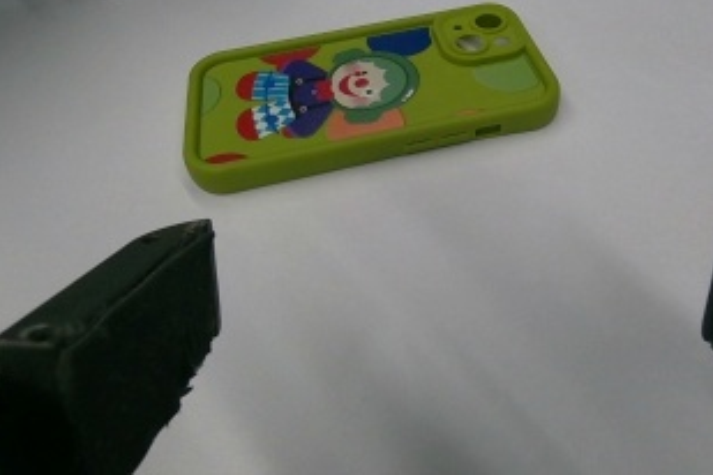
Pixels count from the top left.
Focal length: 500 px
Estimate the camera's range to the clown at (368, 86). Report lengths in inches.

About 8.3 inches

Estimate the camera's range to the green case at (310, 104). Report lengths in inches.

About 8.1 inches

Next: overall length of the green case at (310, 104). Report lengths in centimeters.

About 14.9 centimeters

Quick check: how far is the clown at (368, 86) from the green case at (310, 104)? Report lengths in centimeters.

About 2.5 centimeters

